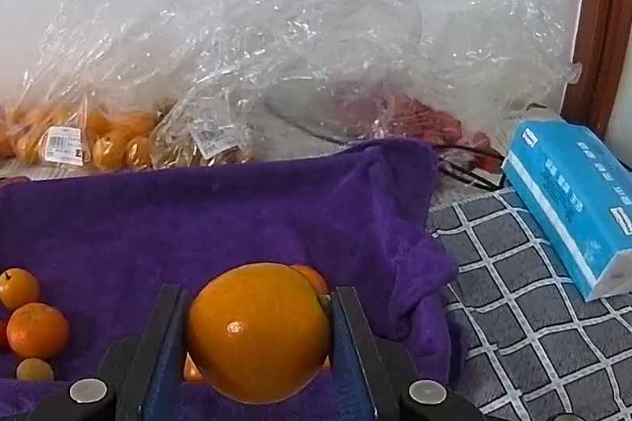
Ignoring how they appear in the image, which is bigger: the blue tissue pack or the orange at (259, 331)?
the blue tissue pack
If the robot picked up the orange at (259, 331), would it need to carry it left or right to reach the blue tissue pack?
right
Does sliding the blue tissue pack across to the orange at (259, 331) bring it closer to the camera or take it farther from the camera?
closer
